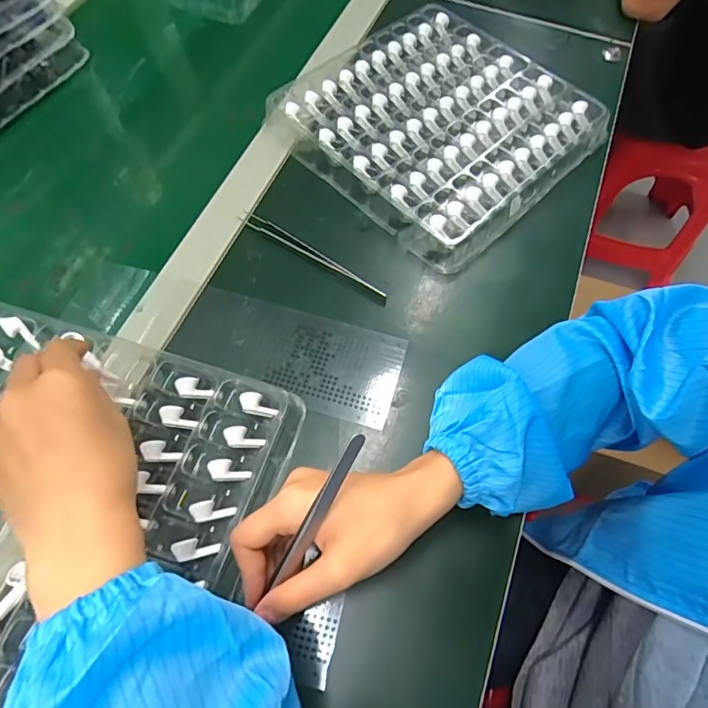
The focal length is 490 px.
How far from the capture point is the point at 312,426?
0.376 metres

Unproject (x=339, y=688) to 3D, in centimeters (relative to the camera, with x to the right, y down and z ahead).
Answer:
(-0.8, 20.3, 30.5)

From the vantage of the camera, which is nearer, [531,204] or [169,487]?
[169,487]

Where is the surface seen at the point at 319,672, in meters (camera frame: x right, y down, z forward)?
(-0.020, 0.193, 0.306)

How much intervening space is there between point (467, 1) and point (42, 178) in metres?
0.555

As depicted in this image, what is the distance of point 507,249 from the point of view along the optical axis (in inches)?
17.16

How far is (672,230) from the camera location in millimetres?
1300

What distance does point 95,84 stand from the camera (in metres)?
0.606

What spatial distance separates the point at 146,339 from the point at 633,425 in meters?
0.379

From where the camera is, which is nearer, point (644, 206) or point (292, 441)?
point (292, 441)

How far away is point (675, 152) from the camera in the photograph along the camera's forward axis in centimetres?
93.4

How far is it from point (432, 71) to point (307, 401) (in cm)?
37.2

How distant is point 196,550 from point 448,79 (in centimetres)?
49.8

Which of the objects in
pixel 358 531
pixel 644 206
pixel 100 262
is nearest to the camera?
pixel 358 531

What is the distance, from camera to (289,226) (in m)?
0.443

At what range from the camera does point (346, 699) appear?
0.993ft

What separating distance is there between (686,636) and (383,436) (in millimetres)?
224

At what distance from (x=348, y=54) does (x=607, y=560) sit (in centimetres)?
54.0

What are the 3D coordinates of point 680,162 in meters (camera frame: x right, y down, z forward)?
(0.662, -0.389, 0.946)

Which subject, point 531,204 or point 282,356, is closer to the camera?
point 282,356

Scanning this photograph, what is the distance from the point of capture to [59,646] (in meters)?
0.204

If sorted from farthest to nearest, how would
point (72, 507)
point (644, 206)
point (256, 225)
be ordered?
point (644, 206), point (256, 225), point (72, 507)

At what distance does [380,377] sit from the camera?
0.387 meters
